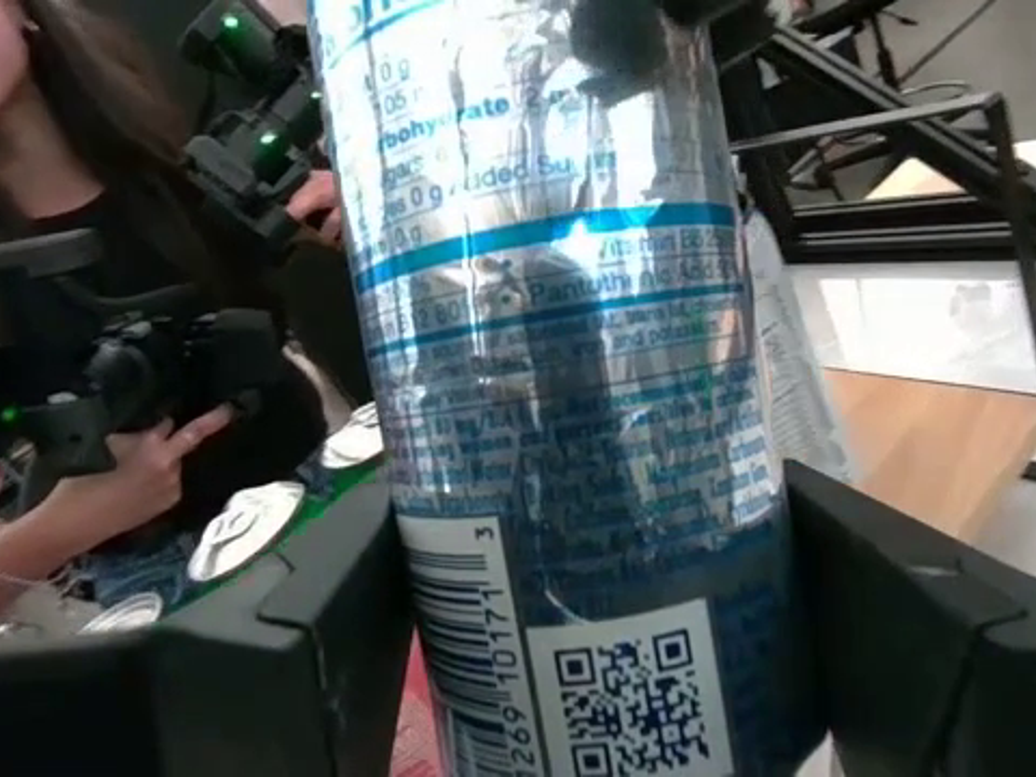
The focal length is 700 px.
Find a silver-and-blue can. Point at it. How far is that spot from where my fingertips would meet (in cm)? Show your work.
Where the fingertips would meet: at (597, 505), depth ≈ 10.9 cm
Silver-and-blue can: at (553, 283), depth ≈ 7.4 cm
Forward = object depth - fingertip depth = 7.4 - 10.9 = -3.5 cm
Right of the fingertips ≈ -0.8 cm
Down from the fingertips ≈ -2.9 cm
Straight-line distance = sqrt(forward^2 + right^2 + down^2) = sqrt((-3.5)^2 + (-0.8)^2 + (-2.9)^2) = 4.6 cm
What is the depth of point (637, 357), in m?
0.075
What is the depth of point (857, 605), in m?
0.079
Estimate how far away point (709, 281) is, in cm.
7.9
